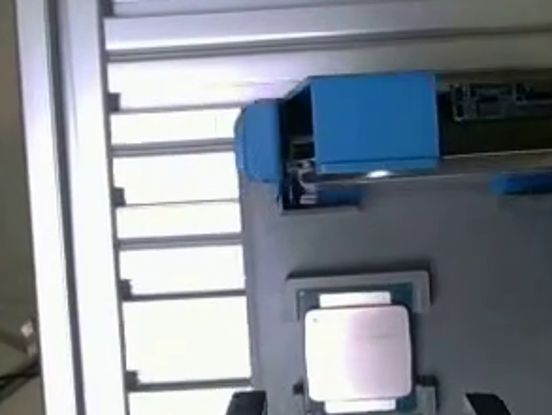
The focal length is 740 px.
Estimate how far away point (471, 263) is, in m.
0.307
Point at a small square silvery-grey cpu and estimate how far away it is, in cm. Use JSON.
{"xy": [355, 346], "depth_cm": 29.6}
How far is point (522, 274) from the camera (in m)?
0.307
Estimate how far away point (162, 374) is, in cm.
32.1
